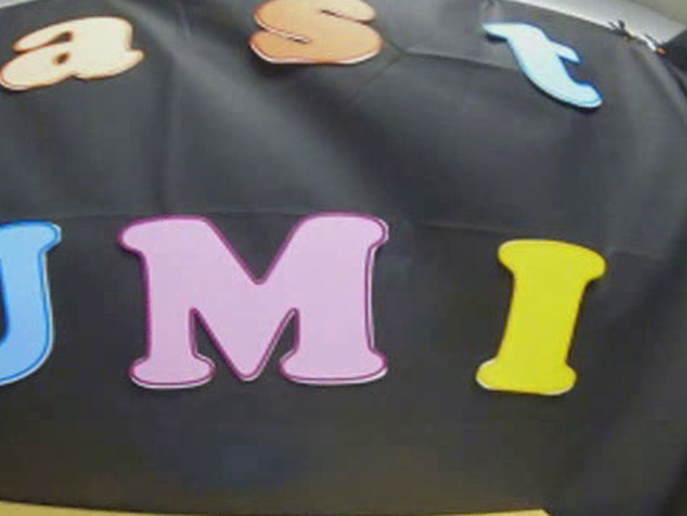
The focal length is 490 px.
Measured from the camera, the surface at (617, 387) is seventy-six centimetres away.
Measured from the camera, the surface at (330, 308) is sixty-eight centimetres away.
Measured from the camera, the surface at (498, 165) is seventy-one centimetres away.
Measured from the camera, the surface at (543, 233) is seventy-two centimetres away.
